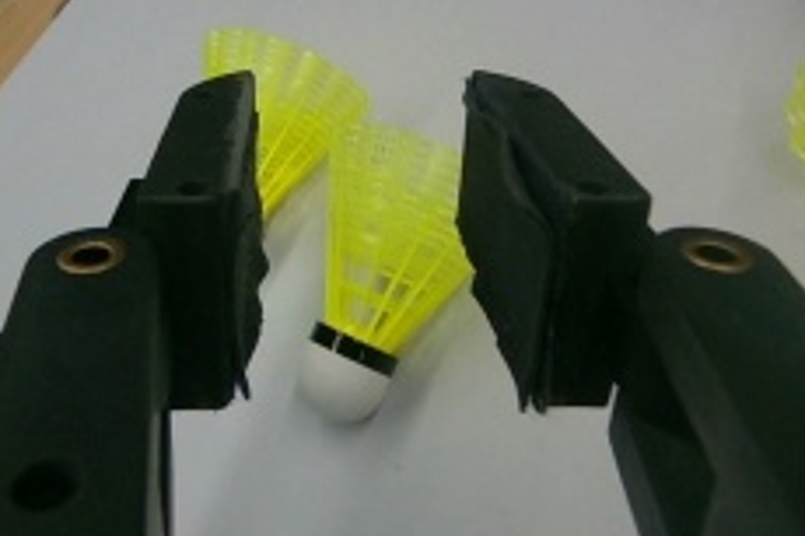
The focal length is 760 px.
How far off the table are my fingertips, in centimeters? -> 12.7 cm
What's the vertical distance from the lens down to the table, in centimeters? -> 21.2 cm
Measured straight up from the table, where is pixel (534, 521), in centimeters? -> 0.0 cm
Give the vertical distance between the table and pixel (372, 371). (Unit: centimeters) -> 2.0 cm
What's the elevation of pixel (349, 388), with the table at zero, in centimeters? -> 1.9 cm
